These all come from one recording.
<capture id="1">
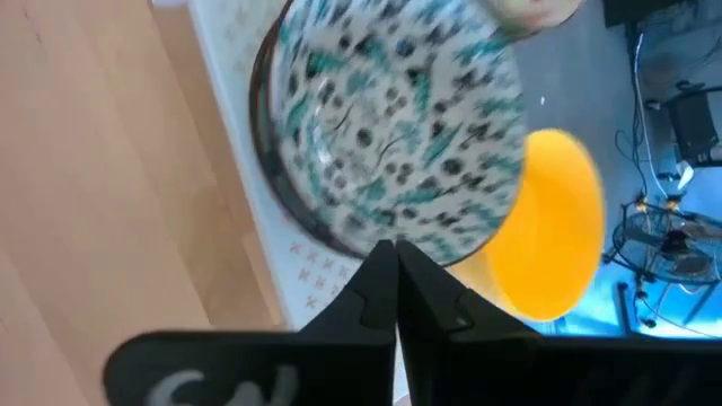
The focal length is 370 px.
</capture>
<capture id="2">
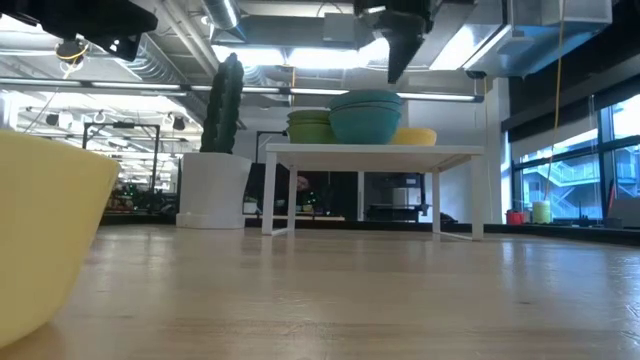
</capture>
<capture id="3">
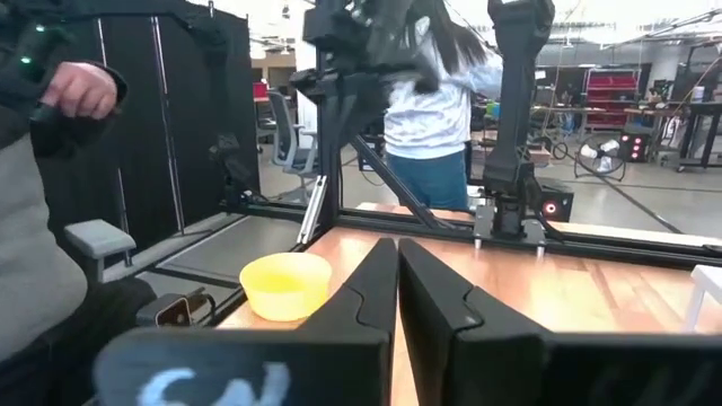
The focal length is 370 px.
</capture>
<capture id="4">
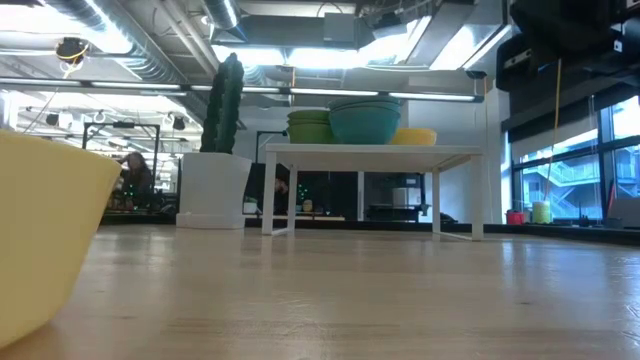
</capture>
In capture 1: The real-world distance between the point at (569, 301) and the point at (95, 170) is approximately 35.1 centimeters.
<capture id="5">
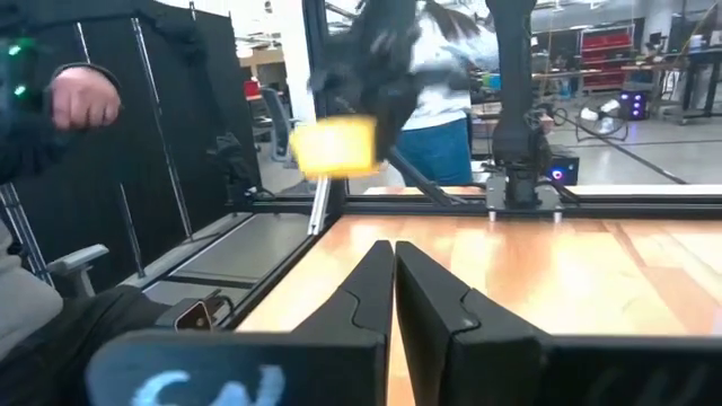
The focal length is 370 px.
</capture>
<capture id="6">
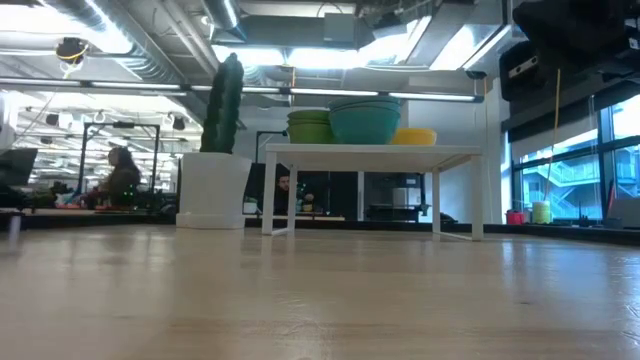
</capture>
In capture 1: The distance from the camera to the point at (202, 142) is 28.4 centimeters.
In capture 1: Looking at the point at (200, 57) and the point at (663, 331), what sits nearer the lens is the point at (200, 57).
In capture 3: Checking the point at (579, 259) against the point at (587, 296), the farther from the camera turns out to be the point at (579, 259).
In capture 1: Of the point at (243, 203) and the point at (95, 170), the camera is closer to the point at (95, 170).
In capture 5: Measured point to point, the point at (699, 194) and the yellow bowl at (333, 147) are 67.3 centimeters apart.
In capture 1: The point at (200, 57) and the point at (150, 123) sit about 6.7 centimeters from each other.
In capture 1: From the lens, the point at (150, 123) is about 26.6 centimeters away.
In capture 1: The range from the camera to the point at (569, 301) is 27.2 centimeters.
